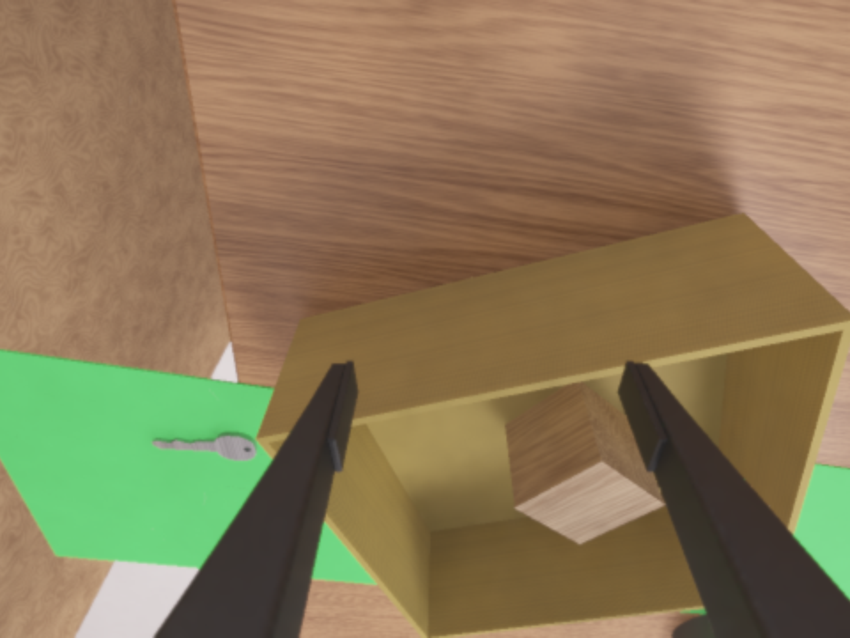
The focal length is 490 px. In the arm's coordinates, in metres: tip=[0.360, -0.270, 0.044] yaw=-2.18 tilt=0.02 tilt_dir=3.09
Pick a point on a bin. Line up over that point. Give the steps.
Bin: pixel (546, 334)
Spot straight below the gripper: (475, 237)
Offset right in the picture: about 0.022 m
Offset up in the picture: about -0.012 m
Picture right, in the arm's axes = (cos(yaw), sin(yaw)) = (cos(-2.18), sin(-2.18)) = (-0.572, -0.820)
Picture up, in the arm's axes = (-sin(yaw), cos(yaw)) = (0.820, -0.572)
Move = offset right * picture right + offset up * picture up = 0.022 * (-0.572, -0.820) + (-0.012) * (0.820, -0.572) = (-0.022, -0.011) m
New position = tip + move = (0.360, -0.270) + (-0.022, -0.011) = (0.338, -0.281) m
Length of the move = sqrt((-0.022)^2 + (-0.011)^2) = 0.025 m
Lined up before the move (within 0.02 m)? 0.025 >= 0.02, so no
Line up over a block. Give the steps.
Block: pixel (578, 465)
Spot straight below the gripper: (475, 237)
Offset right in the picture: about 0.042 m
Offset up in the picture: about -0.080 m
Picture right, in the arm's axes = (cos(yaw), sin(yaw)) = (cos(-2.18), sin(-2.18)) = (-0.572, -0.820)
Picture up, in the arm's axes = (-sin(yaw), cos(yaw)) = (0.820, -0.572)
Move = offset right * picture right + offset up * picture up = 0.042 * (-0.572, -0.820) + (-0.080) * (0.820, -0.572) = (-0.090, 0.011) m
New position = tip + move = (0.360, -0.270) + (-0.090, 0.011) = (0.270, -0.259) m
Length of the move = sqrt((-0.090)^2 + 0.011^2) = 0.091 m
Lined up before the move (within 0.02 m)? 0.091 >= 0.02, so no
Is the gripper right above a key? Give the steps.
Key: pixel (222, 445)
Spot straight below the gripper: (475, 237)
Offset right in the picture: about -0.131 m
Offset up in the picture: about -0.121 m
Picture right, in the arm's axes = (cos(yaw), sin(yaw)) = (cos(-2.18), sin(-2.18)) = (-0.572, -0.820)
Picture up, in the arm's axes = (-sin(yaw), cos(yaw)) = (0.820, -0.572)
Move = offset right * picture right + offset up * picture up = -0.131 * (-0.572, -0.820) + (-0.121) * (0.820, -0.572) = (-0.024, 0.177) m
New position = tip + move = (0.360, -0.270) + (-0.024, 0.177) = (0.336, -0.093) m
Length of the move = sqrt((-0.024)^2 + 0.177^2) = 0.179 m
Lined up (within 0.02 m)? 0.179 >= 0.02, so no
